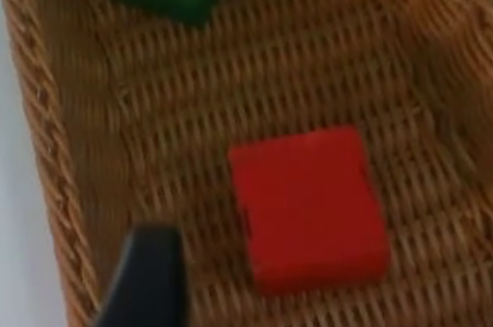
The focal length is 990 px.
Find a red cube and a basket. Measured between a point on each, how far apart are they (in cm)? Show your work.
Red cube: pixel (317, 235), depth ≈ 36.2 cm
Basket: pixel (367, 13), depth ≈ 45.2 cm
Offset in the image plane ≈ 9.1 cm
Depth offset = 45.2 - 36.2 = 9.0 cm
Distance = √(offset in the image plane² + depth offset²) = √(9.1² + 9.0²) = 12.8 cm
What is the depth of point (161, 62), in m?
0.458
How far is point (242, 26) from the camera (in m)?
0.460
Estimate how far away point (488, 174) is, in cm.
39.9
